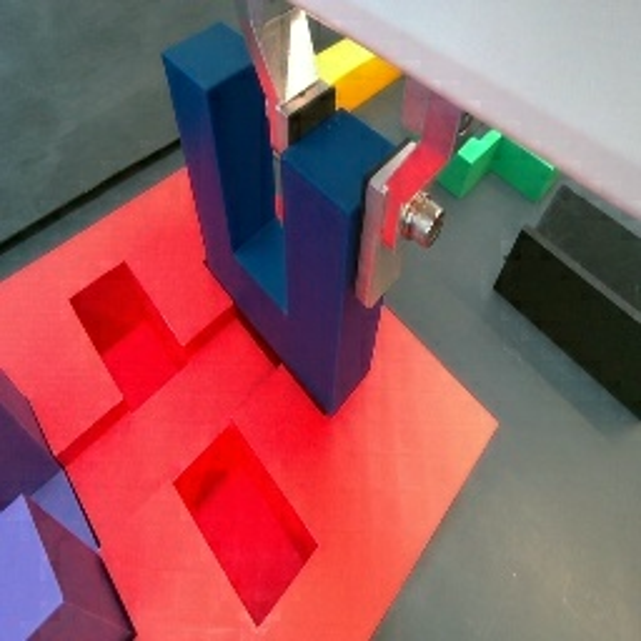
> Tell me the distance from the viewpoint to pixel [512, 143]. In cm, please. Tell me briefly.
35.9 centimetres, roughly.
> Please determine whether pixel [529, 604] is closer to the camera than pixel [609, 329].
yes
> At what distance from the camera does pixel [379, 579] appear (cm)? Tell me briefly.
Depth: 16.2 centimetres.
> please estimate depth for pixel [552, 58]
In cm, please. Tell me briefly.
Looks like 5.8 centimetres.
> Kindly provide the distance between pixel [379, 579] and pixel [512, 143]. In cm, please. Tell me briefly.
Roughly 32.4 centimetres in a straight line.
> Which is nearer to the camera, would you say: pixel [28, 133] or pixel [461, 86]? Tell me briefly.
Looks like pixel [461, 86].
> What's the as-the-crow-flies distance from pixel [28, 133] to pixel [529, 604] (cm)? Tell me briefly.
Roughly 41.4 centimetres.
